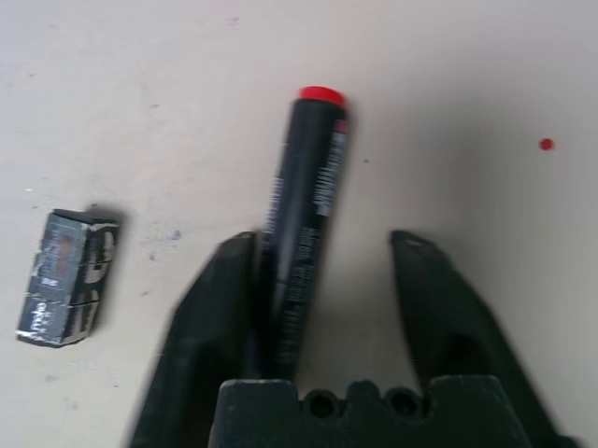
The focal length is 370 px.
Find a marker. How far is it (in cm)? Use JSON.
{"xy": [306, 182], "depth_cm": 11.4}
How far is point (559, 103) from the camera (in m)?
0.124
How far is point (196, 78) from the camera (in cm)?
13.3
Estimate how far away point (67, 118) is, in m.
0.135
